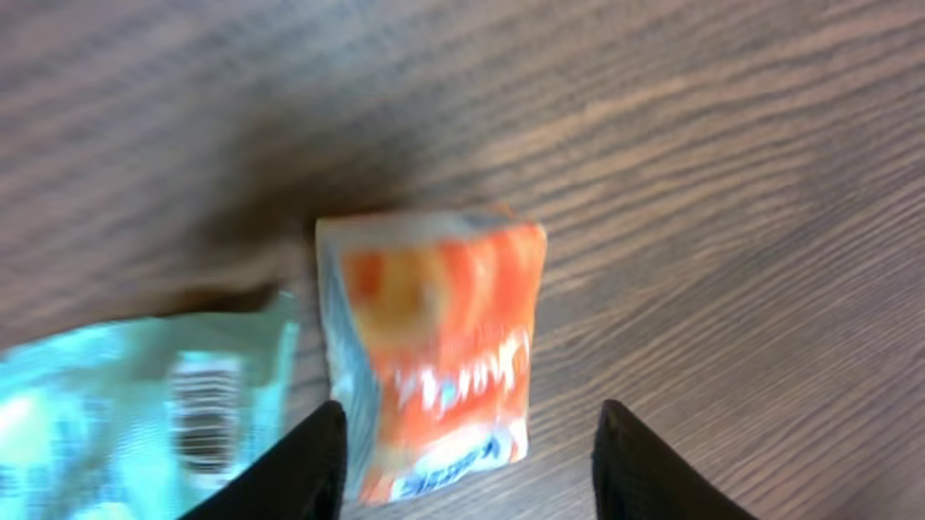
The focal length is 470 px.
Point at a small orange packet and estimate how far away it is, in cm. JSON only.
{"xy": [428, 275], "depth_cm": 11.2}
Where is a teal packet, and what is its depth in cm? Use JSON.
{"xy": [142, 397], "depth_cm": 10.8}
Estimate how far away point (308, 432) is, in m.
0.079
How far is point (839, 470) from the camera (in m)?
0.230
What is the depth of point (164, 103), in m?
0.113
